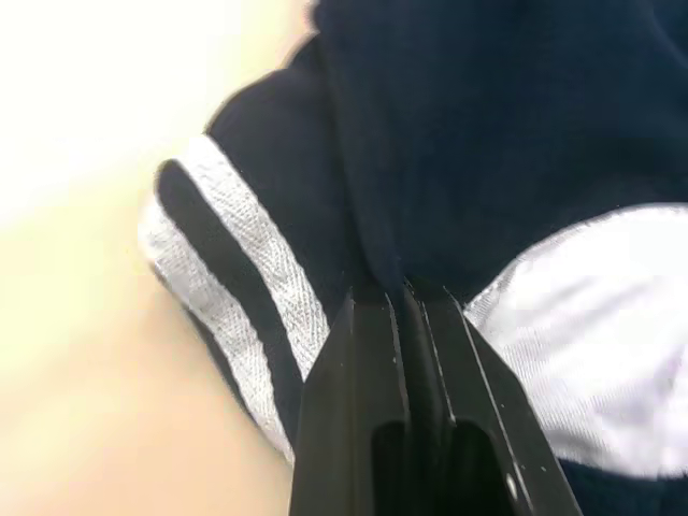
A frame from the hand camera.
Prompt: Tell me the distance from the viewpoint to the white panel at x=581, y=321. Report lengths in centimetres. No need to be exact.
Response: about 10 centimetres

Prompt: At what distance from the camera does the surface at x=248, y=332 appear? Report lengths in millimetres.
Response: about 101 millimetres

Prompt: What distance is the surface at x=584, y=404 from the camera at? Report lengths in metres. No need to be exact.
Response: about 0.09 metres

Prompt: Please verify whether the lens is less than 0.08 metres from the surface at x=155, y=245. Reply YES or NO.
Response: NO

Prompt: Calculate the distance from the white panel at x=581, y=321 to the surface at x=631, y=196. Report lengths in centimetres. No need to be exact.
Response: about 4 centimetres

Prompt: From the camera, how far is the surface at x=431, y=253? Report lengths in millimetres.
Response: about 100 millimetres

